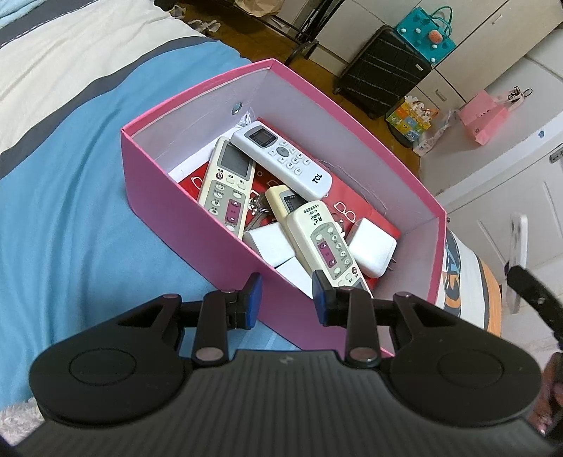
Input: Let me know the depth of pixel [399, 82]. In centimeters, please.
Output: That's 122.4 centimeters.
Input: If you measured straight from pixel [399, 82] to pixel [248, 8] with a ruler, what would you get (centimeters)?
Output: About 89.8 centimeters.
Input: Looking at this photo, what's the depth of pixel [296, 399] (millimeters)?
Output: Maybe 46 millimeters.
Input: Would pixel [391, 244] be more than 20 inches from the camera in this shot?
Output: No
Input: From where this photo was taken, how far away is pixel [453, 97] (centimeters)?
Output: Estimated at 132.0 centimeters.
